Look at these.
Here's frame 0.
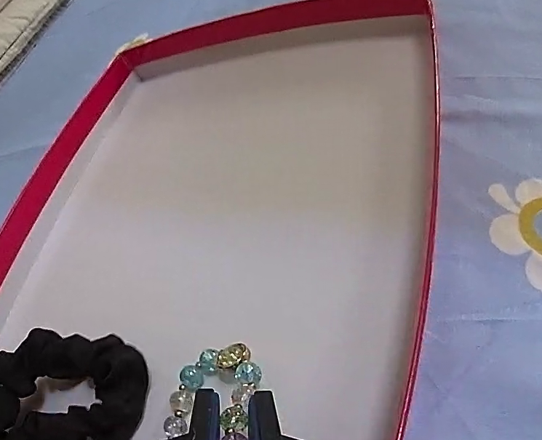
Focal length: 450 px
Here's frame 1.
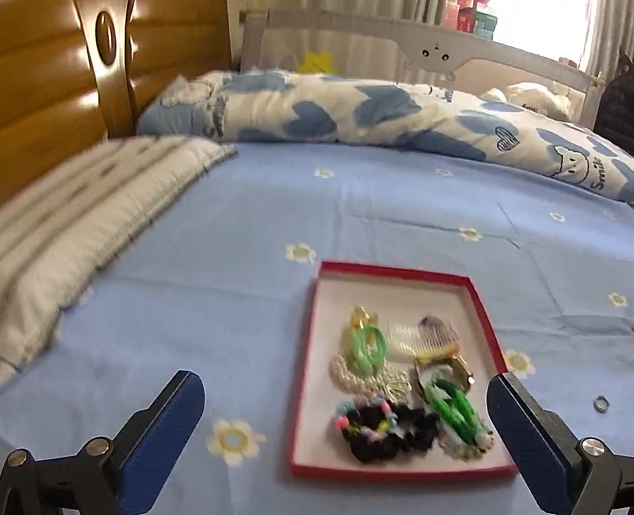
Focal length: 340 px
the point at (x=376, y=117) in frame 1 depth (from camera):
91.6 centimeters
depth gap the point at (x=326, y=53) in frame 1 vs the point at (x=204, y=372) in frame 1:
118.6 centimeters
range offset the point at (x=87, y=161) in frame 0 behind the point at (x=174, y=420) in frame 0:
13.1 centimeters
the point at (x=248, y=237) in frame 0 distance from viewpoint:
18.2 centimeters
